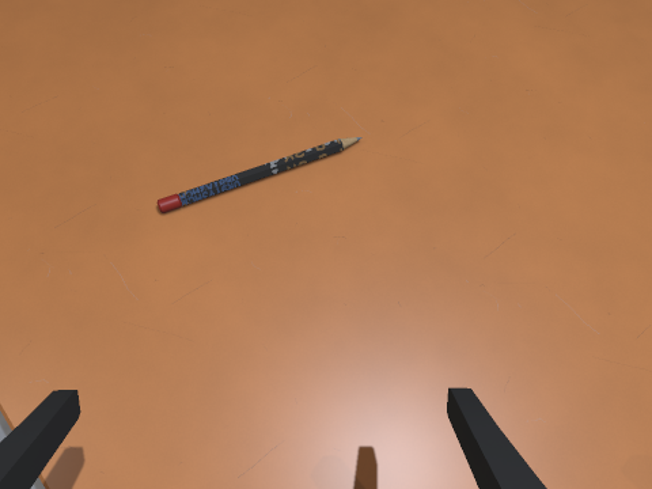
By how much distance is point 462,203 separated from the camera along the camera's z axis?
0.275 meters

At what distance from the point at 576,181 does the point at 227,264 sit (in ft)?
0.620

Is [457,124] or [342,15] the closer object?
[457,124]

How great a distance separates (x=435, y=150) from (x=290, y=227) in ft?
0.305

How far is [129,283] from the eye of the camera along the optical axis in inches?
9.70

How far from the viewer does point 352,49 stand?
0.323m

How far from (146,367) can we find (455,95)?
0.224m

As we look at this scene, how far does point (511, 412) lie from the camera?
0.745 feet

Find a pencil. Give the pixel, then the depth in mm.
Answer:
[253,174], 269 mm

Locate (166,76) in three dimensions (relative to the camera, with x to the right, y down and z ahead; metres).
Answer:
(-0.095, -0.099, 0.307)

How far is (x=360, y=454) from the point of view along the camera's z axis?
216 millimetres

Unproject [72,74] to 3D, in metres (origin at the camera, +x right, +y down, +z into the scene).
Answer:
(-0.150, -0.101, 0.305)

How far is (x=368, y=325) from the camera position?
0.794ft

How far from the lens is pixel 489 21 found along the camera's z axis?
0.339 meters

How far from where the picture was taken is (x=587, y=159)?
0.291 metres

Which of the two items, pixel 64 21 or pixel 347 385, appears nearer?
pixel 347 385

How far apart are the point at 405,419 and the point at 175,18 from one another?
275mm
